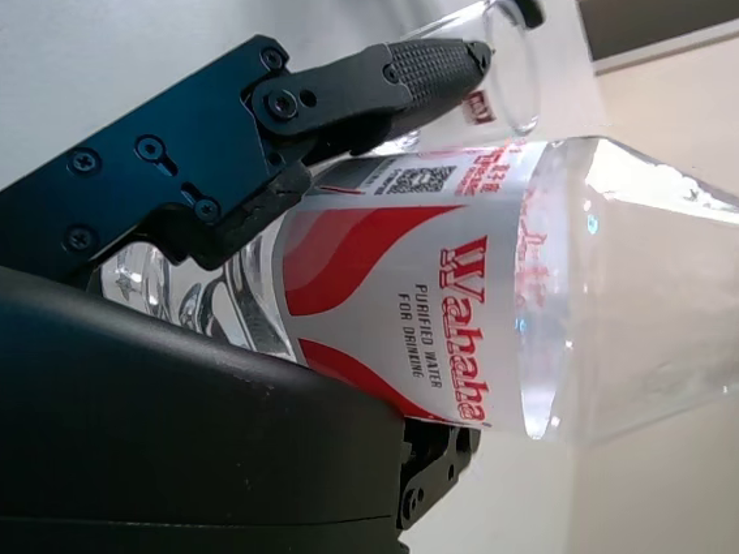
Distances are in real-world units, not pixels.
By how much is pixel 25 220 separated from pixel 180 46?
175 mm

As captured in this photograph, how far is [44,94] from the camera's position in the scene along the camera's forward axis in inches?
6.59

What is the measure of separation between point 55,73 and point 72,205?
134 mm

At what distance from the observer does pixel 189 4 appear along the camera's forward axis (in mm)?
217

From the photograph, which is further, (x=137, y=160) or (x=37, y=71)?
(x=37, y=71)

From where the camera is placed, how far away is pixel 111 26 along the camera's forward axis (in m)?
0.188

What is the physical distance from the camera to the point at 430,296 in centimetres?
8.6

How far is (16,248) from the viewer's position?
65 mm

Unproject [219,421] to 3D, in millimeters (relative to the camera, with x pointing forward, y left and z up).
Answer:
(62, 18, -17)

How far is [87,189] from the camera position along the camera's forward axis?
70 millimetres

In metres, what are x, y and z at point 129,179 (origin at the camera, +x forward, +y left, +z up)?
(0.073, 0.034, 0.014)

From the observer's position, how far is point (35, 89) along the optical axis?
165 millimetres

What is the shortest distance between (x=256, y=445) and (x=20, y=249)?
0.039m

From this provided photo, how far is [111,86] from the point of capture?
0.187 m

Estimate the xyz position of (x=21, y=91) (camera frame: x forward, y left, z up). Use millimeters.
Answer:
(161, 111, 59)

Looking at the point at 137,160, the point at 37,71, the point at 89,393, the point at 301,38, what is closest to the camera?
the point at 89,393

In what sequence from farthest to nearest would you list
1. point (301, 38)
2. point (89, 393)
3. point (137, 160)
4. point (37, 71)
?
point (301, 38), point (37, 71), point (137, 160), point (89, 393)

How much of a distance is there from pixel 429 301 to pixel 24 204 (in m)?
0.060

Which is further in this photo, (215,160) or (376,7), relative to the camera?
(376,7)

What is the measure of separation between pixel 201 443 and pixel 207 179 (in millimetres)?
39

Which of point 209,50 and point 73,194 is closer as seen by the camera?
point 73,194

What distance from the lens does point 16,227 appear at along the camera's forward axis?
6.5 centimetres

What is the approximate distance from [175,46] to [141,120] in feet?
0.529
